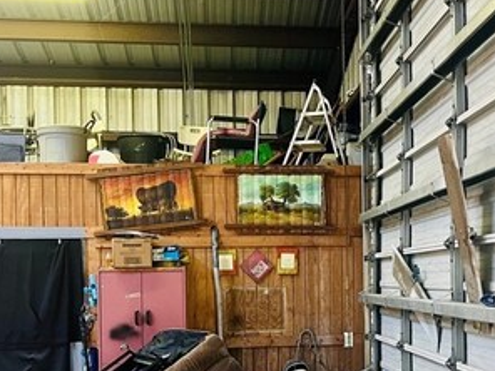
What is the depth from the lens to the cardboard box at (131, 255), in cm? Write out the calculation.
Edges: (111, 253), (152, 253)
Actual size parallel to the image plane ≈ 37.6 cm
Size in the image = 152 - 111 = 41 px
Focal length ≈ 600 px
Distance = focal length × actual size / size in the image = 600 × 37.6 / 41 = 550.2 cm
